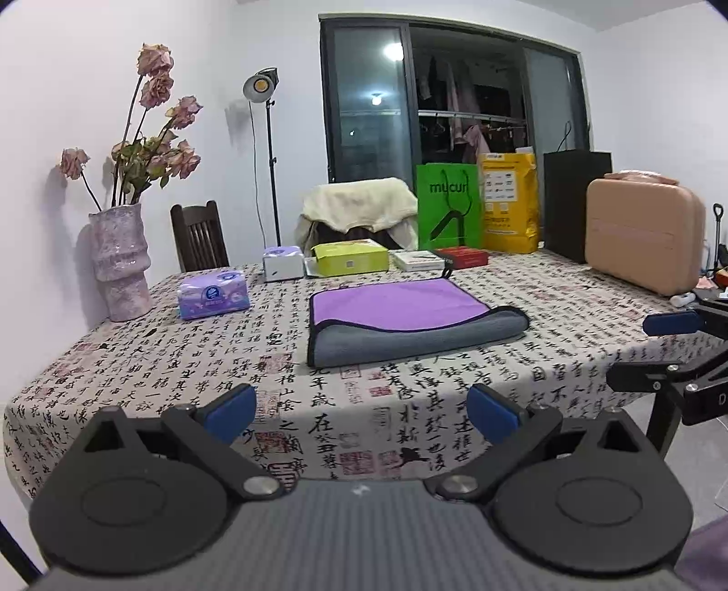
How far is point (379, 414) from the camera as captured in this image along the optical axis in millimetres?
322

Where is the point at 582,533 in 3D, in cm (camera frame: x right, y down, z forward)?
(3.7, 3.9, 3.8)

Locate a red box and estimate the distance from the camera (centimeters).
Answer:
(462, 257), 79.1 centimeters

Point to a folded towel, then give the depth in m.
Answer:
[405, 321], 0.505 m

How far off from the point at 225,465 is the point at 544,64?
11.034 feet

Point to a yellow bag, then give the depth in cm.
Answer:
(510,202), 90.7 cm

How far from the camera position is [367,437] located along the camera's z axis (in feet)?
1.072

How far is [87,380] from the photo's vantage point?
1.193ft

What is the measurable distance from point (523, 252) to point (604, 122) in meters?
2.672

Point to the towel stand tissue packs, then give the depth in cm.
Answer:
[214,293], 57.3 cm

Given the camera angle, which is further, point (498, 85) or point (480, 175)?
point (498, 85)

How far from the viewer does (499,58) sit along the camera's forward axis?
2526 millimetres

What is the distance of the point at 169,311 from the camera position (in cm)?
62.8

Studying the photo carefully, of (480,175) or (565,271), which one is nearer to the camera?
(565,271)

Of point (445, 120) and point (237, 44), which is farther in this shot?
point (445, 120)

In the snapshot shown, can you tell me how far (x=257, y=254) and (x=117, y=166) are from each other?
1.561 metres

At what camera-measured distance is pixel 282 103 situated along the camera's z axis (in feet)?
6.437

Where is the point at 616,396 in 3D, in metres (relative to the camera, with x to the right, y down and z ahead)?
(0.360, 0.133, 0.367)

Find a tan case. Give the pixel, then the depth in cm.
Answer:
(646, 241), 51.3 cm

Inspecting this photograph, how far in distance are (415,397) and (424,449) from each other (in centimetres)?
7.1

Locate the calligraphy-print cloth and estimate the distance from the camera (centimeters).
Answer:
(182, 364), 41.4 centimeters

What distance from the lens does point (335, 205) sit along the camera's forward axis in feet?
5.520

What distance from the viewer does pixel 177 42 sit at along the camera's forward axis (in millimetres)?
896
